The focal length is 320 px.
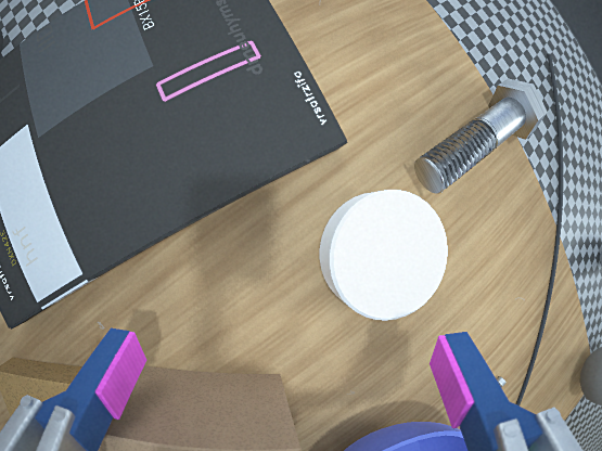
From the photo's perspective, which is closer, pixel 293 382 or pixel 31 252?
pixel 31 252

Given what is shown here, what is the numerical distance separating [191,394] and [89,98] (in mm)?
134

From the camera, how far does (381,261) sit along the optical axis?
0.428 feet

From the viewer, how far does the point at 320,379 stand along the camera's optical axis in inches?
5.88

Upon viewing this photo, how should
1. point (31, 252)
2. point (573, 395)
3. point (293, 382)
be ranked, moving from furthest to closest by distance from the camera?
point (573, 395), point (293, 382), point (31, 252)

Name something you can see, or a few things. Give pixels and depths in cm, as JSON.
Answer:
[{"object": "box", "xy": [202, 425], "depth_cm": 9.6}, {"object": "bolt", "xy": [482, 134], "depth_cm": 13.5}, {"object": "cylinder", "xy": [384, 254], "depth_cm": 13.1}, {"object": "book", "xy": [132, 126], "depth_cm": 11.6}]

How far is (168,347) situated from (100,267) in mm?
49

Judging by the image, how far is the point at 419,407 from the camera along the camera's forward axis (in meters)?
0.161

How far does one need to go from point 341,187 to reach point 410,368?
10.6 centimetres

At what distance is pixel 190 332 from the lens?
13.7 cm

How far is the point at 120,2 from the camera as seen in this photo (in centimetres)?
11.0

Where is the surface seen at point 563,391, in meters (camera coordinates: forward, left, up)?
(0.192, -0.233, -0.154)

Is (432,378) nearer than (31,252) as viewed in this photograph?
No

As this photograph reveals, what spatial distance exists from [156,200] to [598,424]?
0.512m

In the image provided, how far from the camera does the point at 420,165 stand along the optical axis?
13.9 cm

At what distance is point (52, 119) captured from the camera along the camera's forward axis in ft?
0.355

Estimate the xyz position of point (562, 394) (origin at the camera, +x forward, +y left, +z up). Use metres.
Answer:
(0.192, -0.232, -0.156)

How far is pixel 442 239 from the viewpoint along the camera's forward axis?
5.34 inches
